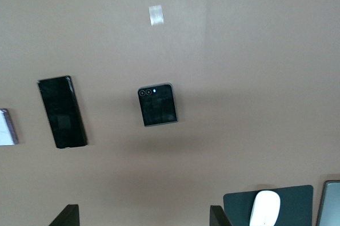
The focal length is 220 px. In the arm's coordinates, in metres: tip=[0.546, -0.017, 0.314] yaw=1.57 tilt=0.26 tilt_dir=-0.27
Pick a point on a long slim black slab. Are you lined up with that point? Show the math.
Long slim black slab: pixel (61, 111)
Where the gripper would land: (164, 105)
Gap right in the image ≈ -0.225 m
Gap up in the image ≈ -0.012 m
Image right, in the arm's axes = (cos(yaw), sin(yaw)) = (cos(1.57), sin(1.57)) = (0.001, 1.000)
Image up, in the arm's axes = (-sin(yaw), cos(yaw)) = (-1.000, 0.001)
Move = gap right · image right + gap up · image up = -0.225 · (0.001, 1.000) + (-0.012) · (-1.000, 0.001) = (0.012, -0.225) m
Goal = tip + move = (0.546, -0.017) + (0.012, -0.225) = (0.558, -0.242) m
Length of the move = √(0.012² + (-0.225)²) = 0.225 m
Lined up (within 0.02 m)? 0.225 ≥ 0.02, so no
